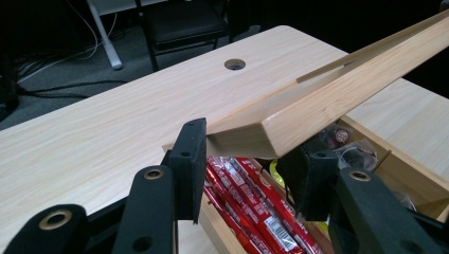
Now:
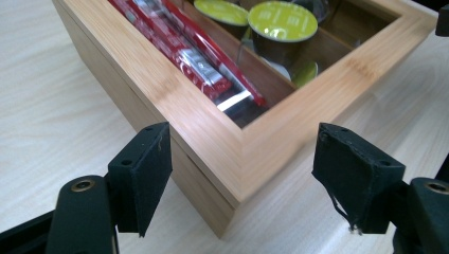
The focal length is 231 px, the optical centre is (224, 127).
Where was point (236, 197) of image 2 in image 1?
out of view
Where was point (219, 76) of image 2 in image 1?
[295, 245]
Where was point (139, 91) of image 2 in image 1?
out of view
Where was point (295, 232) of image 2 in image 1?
out of view
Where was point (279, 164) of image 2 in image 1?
out of view
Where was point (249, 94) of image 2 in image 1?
out of view
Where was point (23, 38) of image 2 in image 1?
[136, 165]
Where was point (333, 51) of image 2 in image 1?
hidden
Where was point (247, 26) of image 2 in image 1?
hidden
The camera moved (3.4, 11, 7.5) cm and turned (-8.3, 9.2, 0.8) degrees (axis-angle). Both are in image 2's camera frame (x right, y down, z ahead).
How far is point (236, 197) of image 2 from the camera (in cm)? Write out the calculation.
Match in image 1: out of view, so can't triangulate
Depth ≈ 9.0 cm
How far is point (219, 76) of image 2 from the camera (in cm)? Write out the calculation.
Match in image 1: (295, 245)
Lens distortion: small
With the camera's turn undone = (295, 245) rotated by (8.3, -9.2, -0.8) degrees = (254, 202)
Shift in y = 202 - 76 = 126 px
Pixels from centre = 202 - 127 = 75 px
Depth = (focal length · move down - pixels from centre · move ahead) / shift = (231 · 11 - 75 · 7.5) / 126 = (2541 - 562.5) / 126 = 1978.5 / 126 = 15.7 cm
